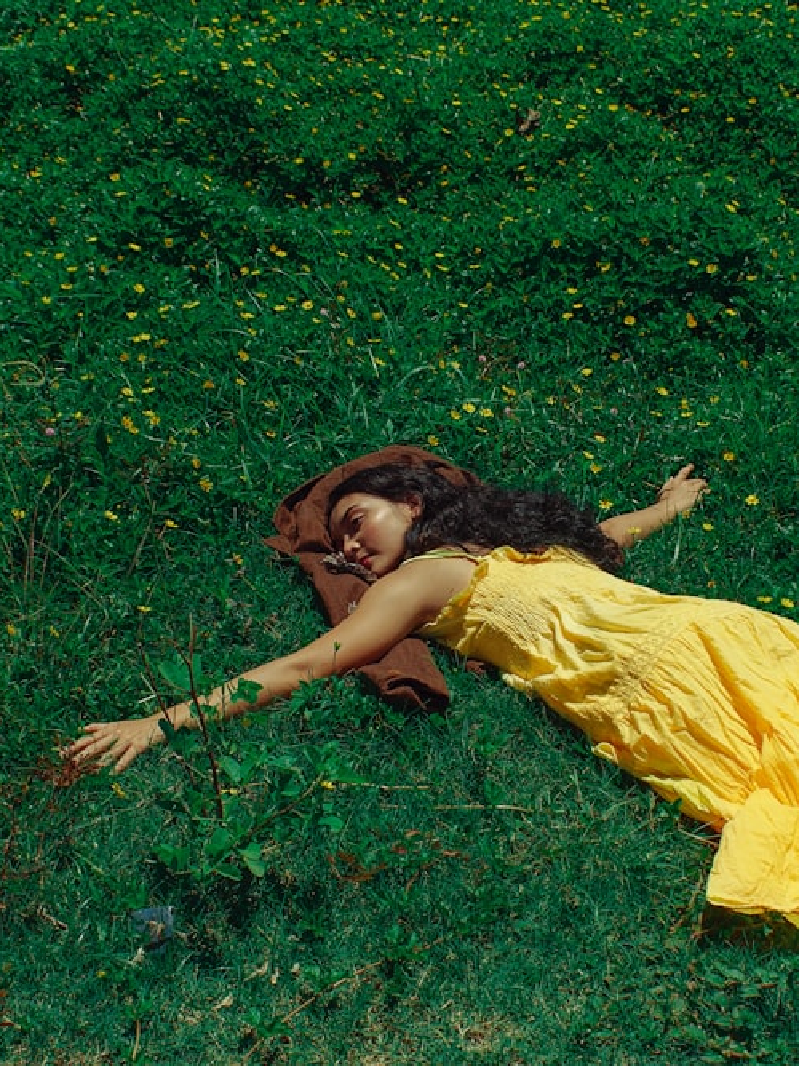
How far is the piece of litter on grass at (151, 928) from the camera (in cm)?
359.2
